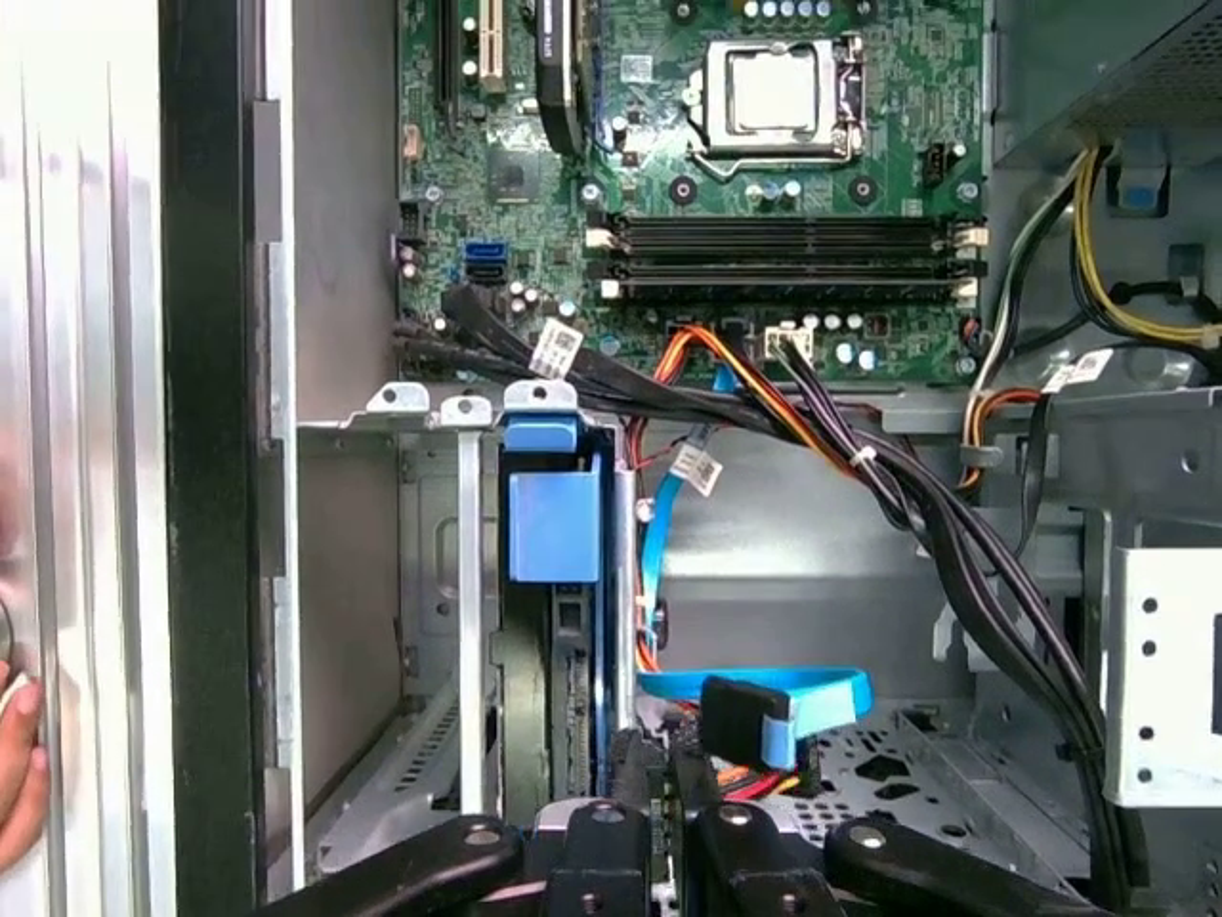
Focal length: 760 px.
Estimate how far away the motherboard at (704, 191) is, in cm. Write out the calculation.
Actual span: about 24.6 cm
Edges: (400, 191), (984, 191)
Span in the image = 984 - 400 = 584 px
Depth = focal length * actual span / span in the image = 760 * 24.6 / 584 = 32.0 cm
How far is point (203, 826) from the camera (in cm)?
16.8
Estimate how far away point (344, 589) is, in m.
0.263
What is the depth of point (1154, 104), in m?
0.263
